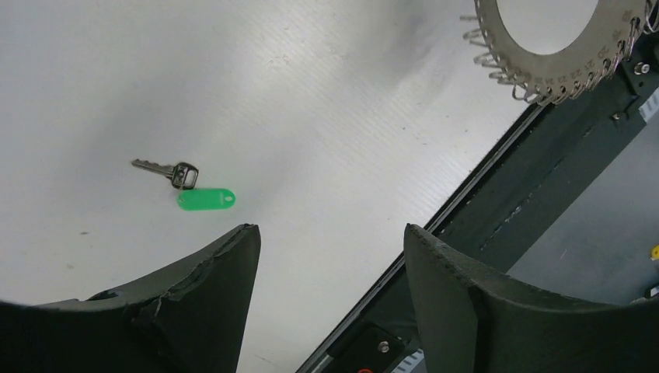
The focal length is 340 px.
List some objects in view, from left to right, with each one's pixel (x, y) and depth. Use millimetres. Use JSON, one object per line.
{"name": "silver key", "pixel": [178, 174], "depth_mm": 294}
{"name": "green key tag", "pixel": [200, 199], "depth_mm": 293}

